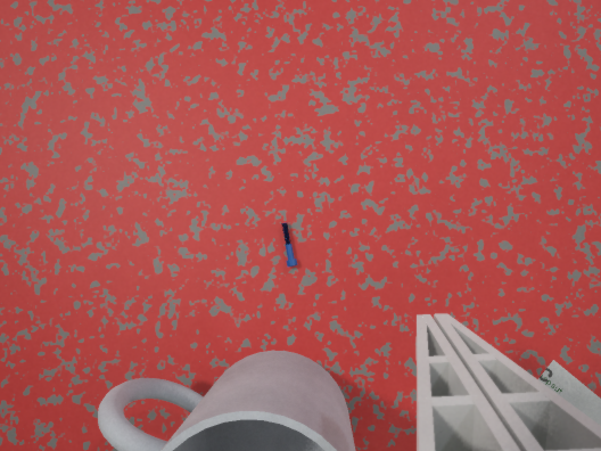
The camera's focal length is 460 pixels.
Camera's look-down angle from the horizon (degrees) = 86
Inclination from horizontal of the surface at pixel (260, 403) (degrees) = 90
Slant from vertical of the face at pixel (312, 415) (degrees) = 0
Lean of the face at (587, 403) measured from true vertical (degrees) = 90
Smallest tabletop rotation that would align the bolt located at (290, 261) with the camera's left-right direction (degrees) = 79
